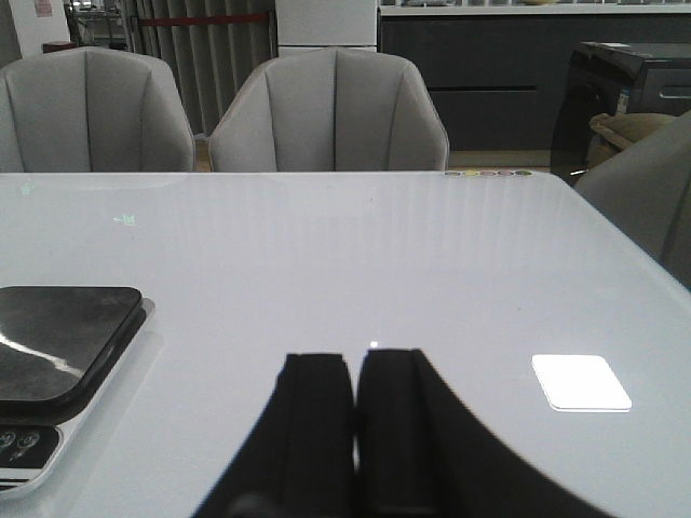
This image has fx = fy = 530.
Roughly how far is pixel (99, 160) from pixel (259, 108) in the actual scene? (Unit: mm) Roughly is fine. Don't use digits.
Three hundred seventy-two millimetres.
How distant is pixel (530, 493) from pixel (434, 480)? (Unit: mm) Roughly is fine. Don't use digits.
Fifteen millimetres.
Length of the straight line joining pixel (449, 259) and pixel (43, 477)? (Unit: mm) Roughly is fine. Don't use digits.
Four hundred fifteen millimetres.
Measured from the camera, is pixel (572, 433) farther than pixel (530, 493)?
Yes.
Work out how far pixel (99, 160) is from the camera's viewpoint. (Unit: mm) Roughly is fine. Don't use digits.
One thousand one hundred sixty-one millimetres.
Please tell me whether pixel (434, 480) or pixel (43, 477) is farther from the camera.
Pixel (43, 477).
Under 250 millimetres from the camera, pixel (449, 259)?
No.
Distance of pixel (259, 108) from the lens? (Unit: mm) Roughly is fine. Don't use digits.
One thousand one hundred four millimetres.
